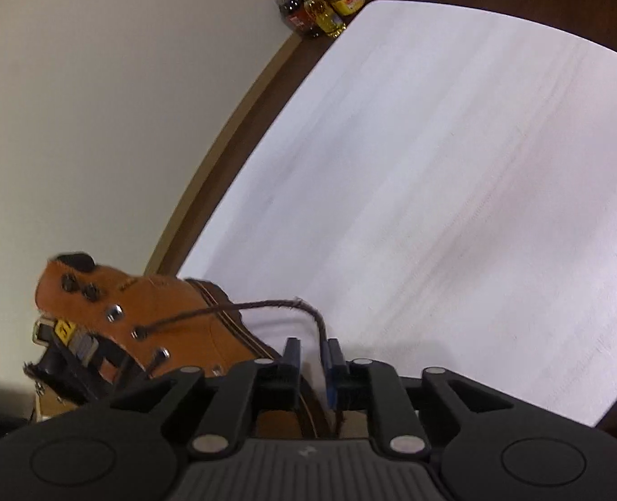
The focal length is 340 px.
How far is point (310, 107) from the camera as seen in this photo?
1.004ft

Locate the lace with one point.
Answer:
(265,304)

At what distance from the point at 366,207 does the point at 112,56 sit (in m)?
1.618

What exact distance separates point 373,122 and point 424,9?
14.3 cm

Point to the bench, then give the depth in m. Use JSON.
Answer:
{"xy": [464, 166], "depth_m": 0.189}

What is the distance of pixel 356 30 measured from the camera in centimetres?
29.7

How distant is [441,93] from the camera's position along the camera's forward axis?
21.3 centimetres

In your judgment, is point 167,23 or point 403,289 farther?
point 167,23

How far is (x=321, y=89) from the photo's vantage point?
11.98 inches

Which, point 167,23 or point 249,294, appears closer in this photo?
point 249,294

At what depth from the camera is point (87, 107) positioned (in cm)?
124.0

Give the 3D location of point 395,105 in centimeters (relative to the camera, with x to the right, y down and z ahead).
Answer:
(6.7, -11.4, 23.9)

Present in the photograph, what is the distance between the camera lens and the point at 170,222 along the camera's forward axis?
6.143 feet

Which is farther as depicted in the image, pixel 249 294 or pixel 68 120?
pixel 68 120

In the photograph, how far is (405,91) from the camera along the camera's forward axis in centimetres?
23.6

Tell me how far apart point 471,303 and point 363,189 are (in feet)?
0.371

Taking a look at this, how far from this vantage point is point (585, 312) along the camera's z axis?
121 mm

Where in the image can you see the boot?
[162,313]

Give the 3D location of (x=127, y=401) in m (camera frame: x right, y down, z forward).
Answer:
(-0.042, 0.034, 0.063)

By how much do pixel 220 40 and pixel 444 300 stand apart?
1767 mm
